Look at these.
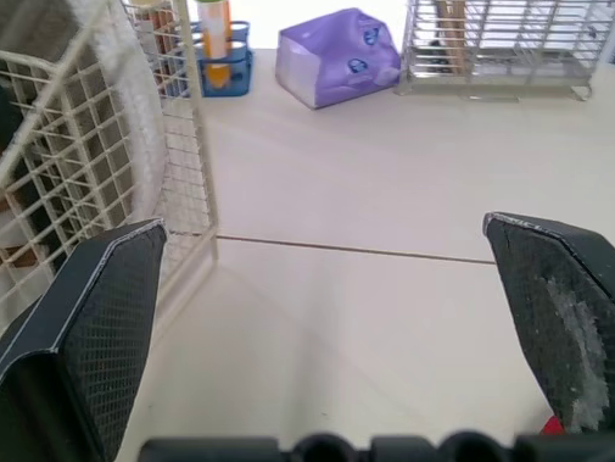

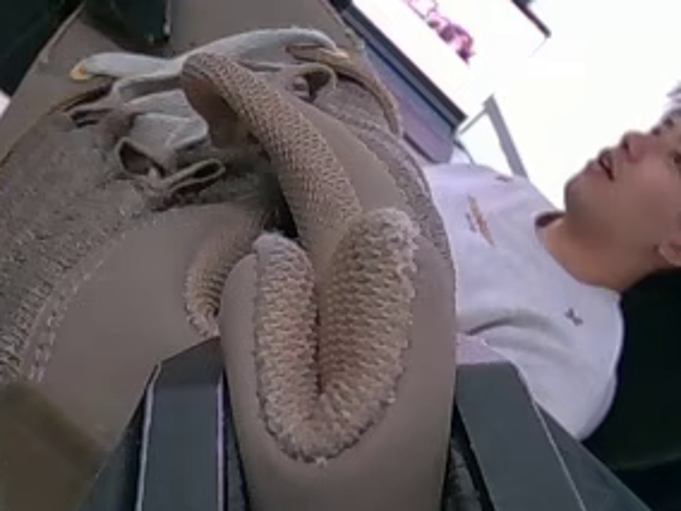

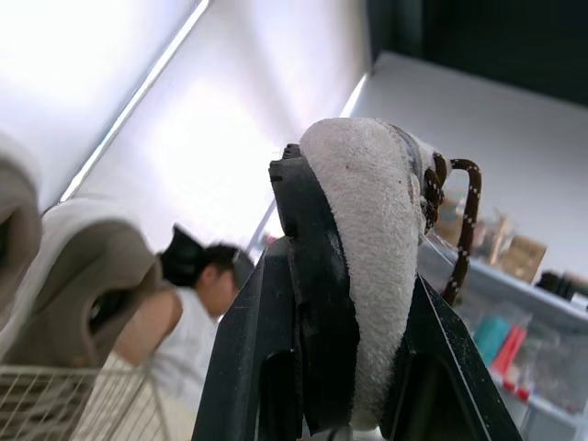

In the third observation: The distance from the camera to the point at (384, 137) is 3.0 inches.
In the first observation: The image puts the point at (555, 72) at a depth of 21.7 inches.
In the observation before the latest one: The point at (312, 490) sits 2.7 inches from the camera.
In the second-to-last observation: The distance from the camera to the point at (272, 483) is 2.7 inches.
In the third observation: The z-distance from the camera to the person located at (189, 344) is 40.8 inches.
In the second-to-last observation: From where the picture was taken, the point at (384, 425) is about 2.7 inches away.
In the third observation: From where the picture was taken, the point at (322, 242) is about 2.5 inches away.
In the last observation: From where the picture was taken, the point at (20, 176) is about 8.0 inches away.
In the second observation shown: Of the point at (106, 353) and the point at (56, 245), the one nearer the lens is the point at (106, 353).
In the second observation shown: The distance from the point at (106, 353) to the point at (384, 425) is 1.9 inches.
